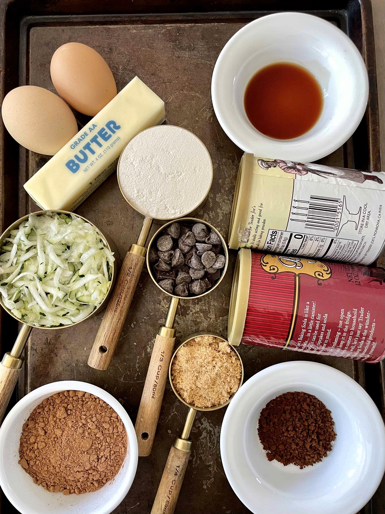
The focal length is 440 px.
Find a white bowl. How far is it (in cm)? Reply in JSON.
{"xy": [307, 54], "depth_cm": 34.0}
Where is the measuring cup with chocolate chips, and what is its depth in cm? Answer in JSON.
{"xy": [178, 277], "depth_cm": 32.7}
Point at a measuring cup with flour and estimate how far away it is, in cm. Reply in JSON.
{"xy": [160, 199], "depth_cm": 32.5}
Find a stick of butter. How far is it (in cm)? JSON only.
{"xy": [95, 148], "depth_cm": 33.1}
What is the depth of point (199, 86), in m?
0.364
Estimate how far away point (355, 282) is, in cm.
31.3
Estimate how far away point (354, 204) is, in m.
0.310
